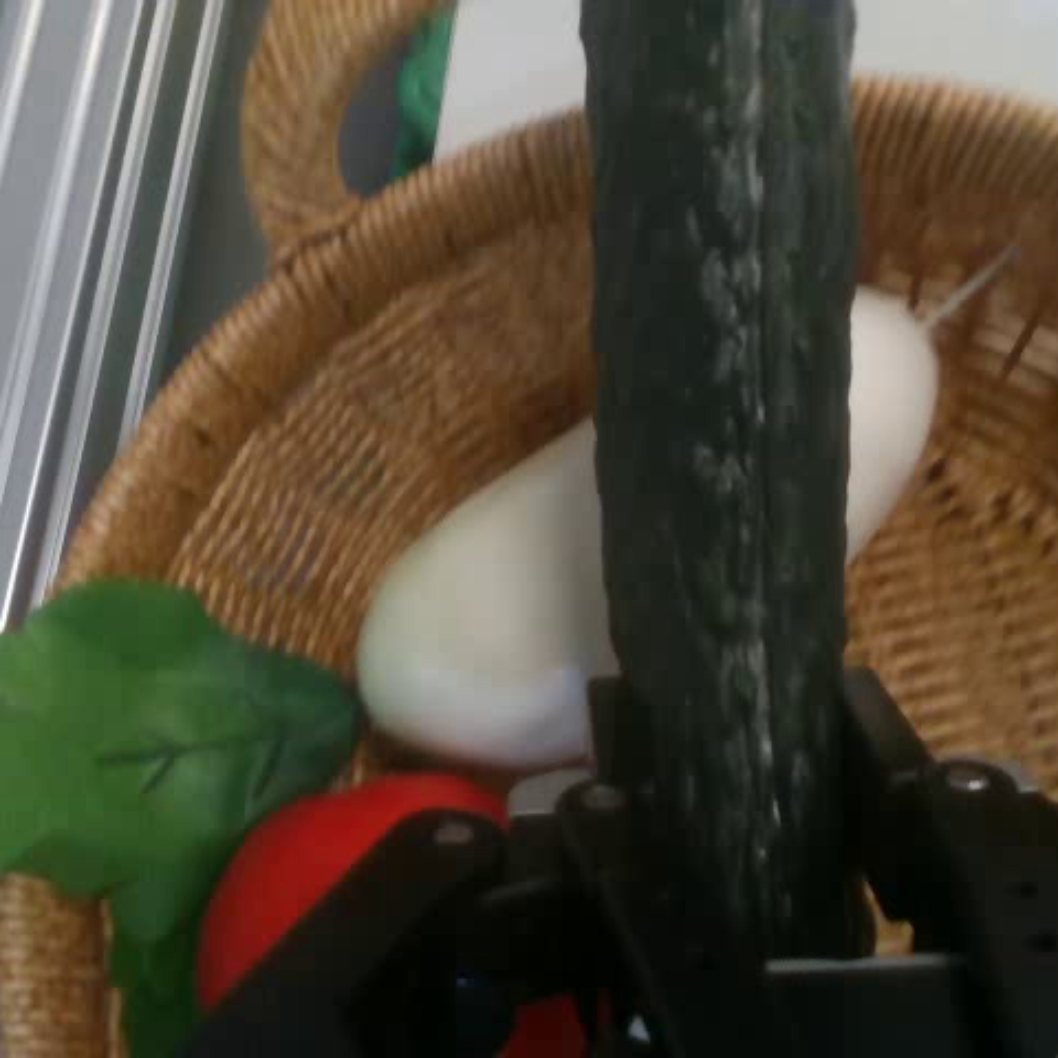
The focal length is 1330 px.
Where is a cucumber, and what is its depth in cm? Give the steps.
Position in the image: (719, 98)
Edges: (598, 481), (847, 473)
Size in the image = sqrt((847 - 598)^2 + (481 - 473)^2) = 249 px
Actual size: about 3.0 cm
Distance = focal length * actual size / size in the image = 1330 * 3.0 / 249 = 16.0 cm
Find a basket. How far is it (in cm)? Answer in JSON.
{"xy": [406, 358], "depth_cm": 29.2}
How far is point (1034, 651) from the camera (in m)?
0.265
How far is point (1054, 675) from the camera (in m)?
0.263
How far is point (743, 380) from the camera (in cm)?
15.1
